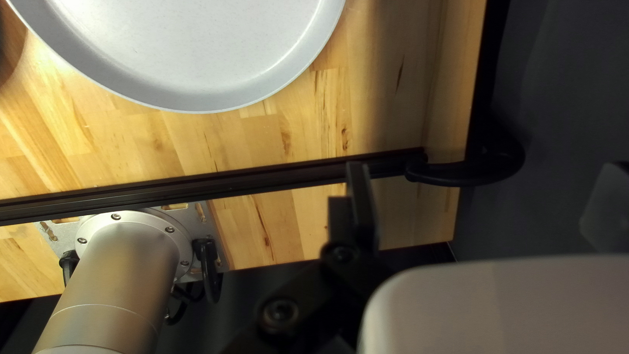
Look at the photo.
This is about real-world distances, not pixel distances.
Straight-line distance, point (318, 133) to point (407, 147): 9.5 centimetres.
The distance separating point (404, 85) and point (15, 224) is roughly 43.7 centimetres.
Depth comparison of point (268, 201) and point (332, 294): the farther is point (268, 201).
Point (318, 133) lies at roughly 39.2 centimetres from the camera.
The estimated depth of point (552, 68) from the camera is 36.3 centimetres.
The real-world distance between point (268, 201) and point (552, 68) is approximately 30.8 centimetres.
